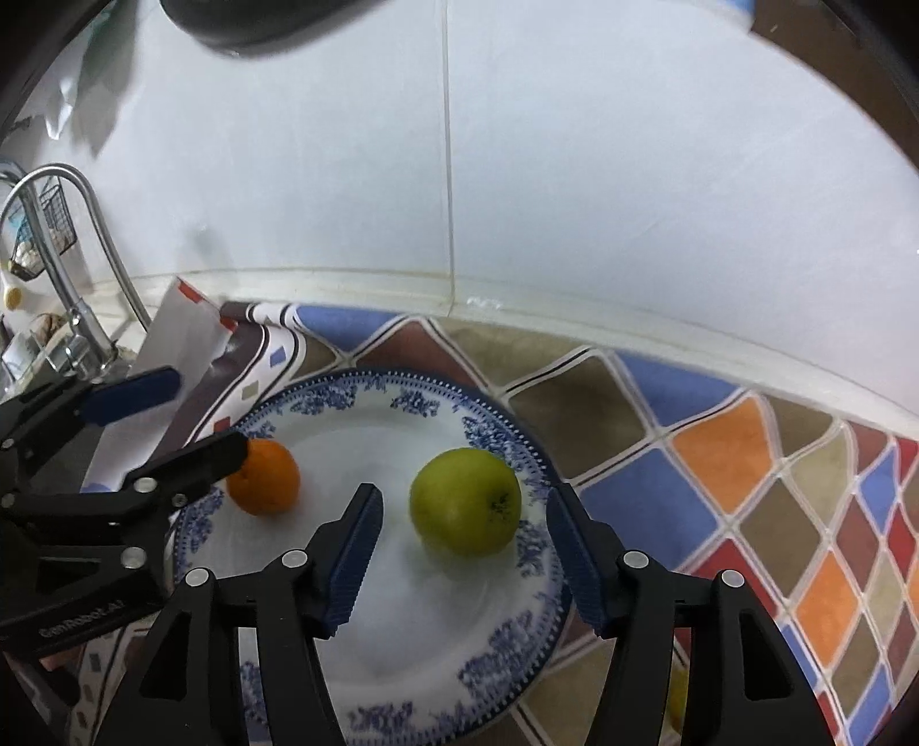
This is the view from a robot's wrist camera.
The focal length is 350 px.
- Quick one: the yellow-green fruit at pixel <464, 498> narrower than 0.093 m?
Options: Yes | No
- Yes
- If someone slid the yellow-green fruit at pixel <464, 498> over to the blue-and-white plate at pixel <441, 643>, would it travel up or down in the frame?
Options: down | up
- down
